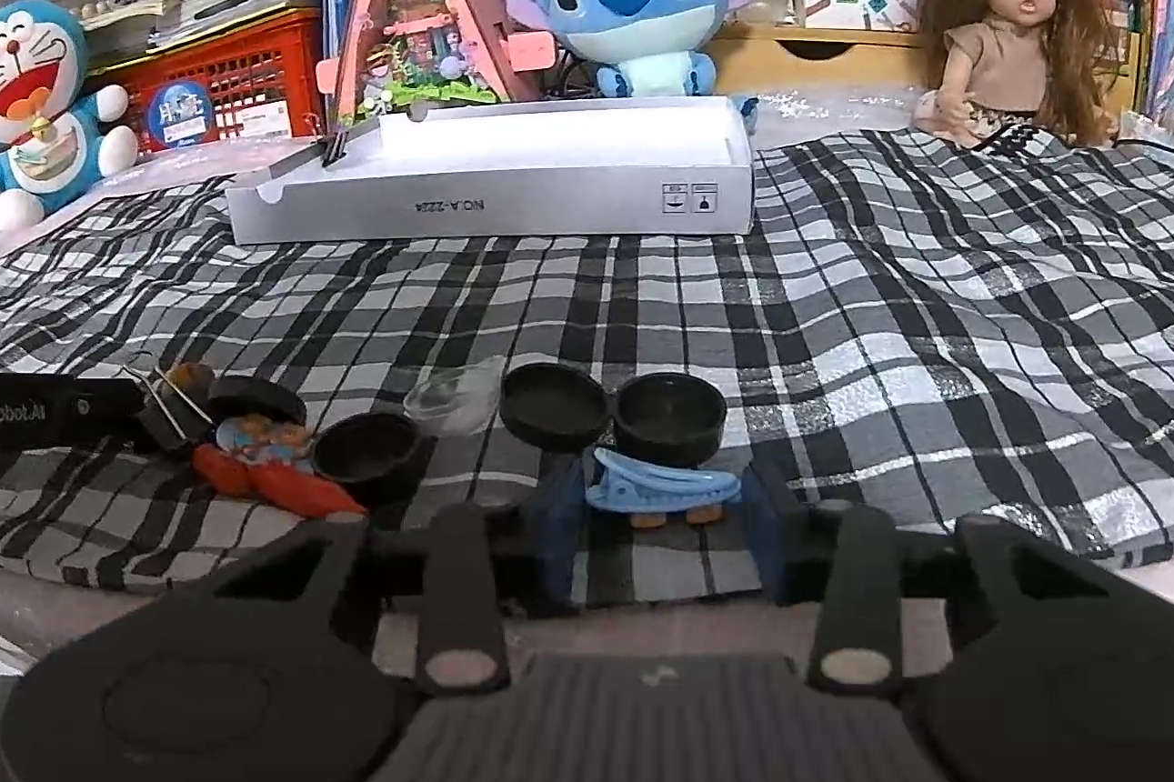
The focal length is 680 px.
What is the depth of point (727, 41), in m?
0.603
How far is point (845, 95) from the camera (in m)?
0.601
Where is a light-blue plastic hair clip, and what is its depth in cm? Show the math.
Location: (661, 484)
Opposite edges: (599, 479), (725, 503)
Apparent size = √((725 - 599)² + (503 - 479)²) = 128 px
Real size ≈ 3.0 cm
Depth = focal length · real size / apparent size = 680 · 3.0 / 128 = 15.9 cm
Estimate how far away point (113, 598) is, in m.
0.124
